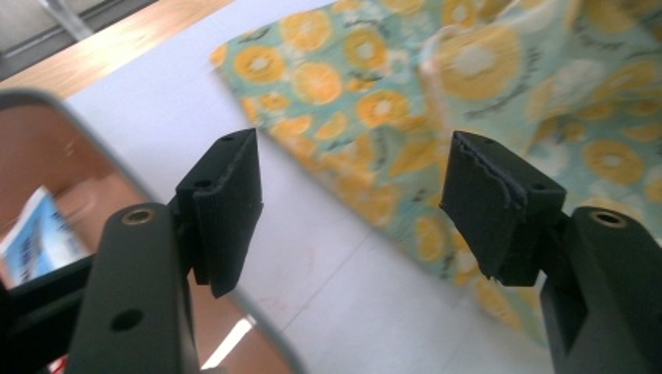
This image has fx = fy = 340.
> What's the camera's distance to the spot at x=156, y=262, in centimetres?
6.2 centimetres
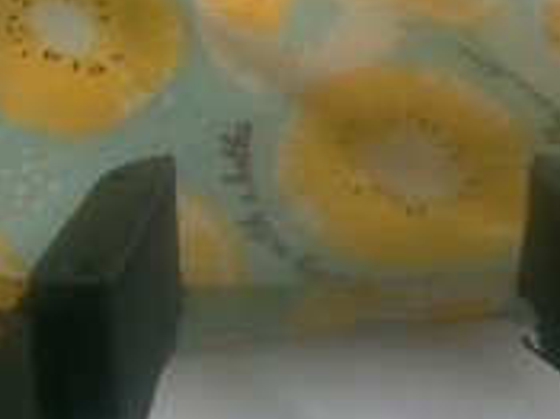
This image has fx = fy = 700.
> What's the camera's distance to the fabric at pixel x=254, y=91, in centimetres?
14.7 centimetres
